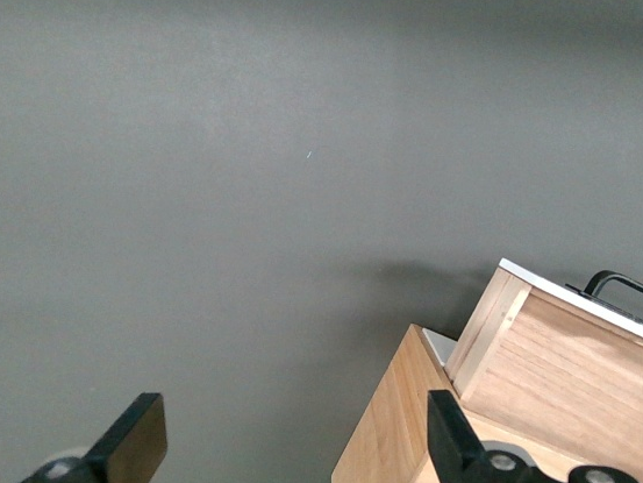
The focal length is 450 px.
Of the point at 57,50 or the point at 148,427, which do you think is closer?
the point at 148,427

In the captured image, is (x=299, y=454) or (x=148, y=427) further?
(x=299, y=454)

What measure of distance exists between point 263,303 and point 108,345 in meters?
0.22

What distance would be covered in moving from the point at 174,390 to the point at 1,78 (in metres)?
0.44

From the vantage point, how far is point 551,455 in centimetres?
39.2

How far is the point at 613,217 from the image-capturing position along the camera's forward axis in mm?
561

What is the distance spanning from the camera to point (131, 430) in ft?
0.41

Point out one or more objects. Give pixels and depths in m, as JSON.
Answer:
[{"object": "drawer", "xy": [586, 362], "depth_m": 0.465}]

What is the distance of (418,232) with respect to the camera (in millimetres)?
567

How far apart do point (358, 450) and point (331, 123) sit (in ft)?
1.36

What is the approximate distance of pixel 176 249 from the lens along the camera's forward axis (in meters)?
0.57

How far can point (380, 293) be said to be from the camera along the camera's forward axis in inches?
22.98

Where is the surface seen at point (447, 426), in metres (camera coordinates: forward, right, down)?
(0.125, 0.035, 0.052)

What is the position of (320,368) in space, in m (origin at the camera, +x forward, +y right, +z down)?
(0.606, -0.001, 0.172)

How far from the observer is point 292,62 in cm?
52.9

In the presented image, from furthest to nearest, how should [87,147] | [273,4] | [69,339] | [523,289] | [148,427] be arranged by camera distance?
1. [69,339]
2. [87,147]
3. [273,4]
4. [523,289]
5. [148,427]

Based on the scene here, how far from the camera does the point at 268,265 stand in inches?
22.76

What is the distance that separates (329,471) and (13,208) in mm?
550
